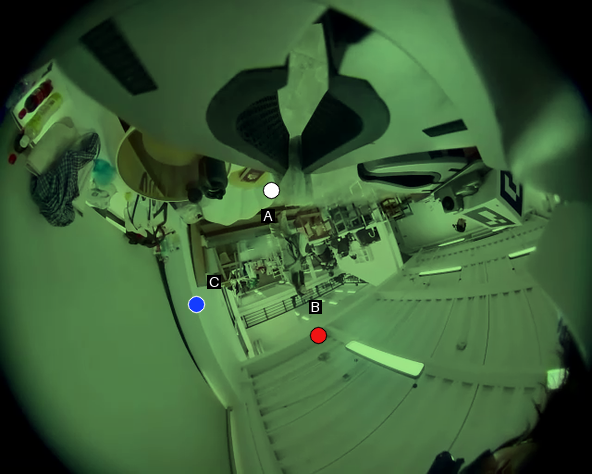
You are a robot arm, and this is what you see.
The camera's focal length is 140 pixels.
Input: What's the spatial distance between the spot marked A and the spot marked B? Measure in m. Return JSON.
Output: {"value_m": 2.92}
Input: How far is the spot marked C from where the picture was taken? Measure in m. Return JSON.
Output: {"value_m": 1.28}
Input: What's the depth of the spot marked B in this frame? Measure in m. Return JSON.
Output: {"value_m": 2.64}
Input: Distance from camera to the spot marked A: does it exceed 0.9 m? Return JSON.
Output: {"value": true}
